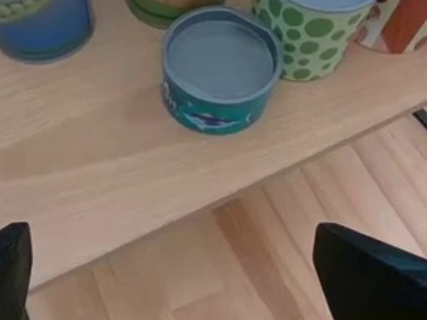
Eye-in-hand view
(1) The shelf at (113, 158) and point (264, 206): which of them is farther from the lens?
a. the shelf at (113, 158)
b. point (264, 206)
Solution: b.
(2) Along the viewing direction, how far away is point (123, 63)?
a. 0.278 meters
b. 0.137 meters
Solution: a.
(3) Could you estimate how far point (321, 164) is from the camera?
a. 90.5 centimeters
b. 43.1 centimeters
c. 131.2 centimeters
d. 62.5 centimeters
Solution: b.
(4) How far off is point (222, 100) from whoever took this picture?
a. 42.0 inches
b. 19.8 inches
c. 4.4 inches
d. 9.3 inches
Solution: d.
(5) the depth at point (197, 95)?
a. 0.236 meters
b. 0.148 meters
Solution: a.
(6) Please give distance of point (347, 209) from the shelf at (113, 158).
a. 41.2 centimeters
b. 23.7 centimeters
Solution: b.
